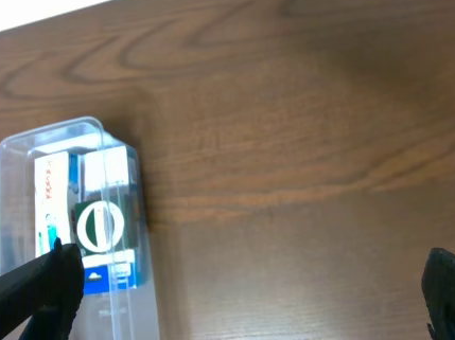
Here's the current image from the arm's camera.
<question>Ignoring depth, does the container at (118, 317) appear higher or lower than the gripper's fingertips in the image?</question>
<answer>Lower</answer>
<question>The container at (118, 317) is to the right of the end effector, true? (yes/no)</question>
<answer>No</answer>
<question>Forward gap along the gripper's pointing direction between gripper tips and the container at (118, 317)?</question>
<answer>About 19.4 centimetres</answer>
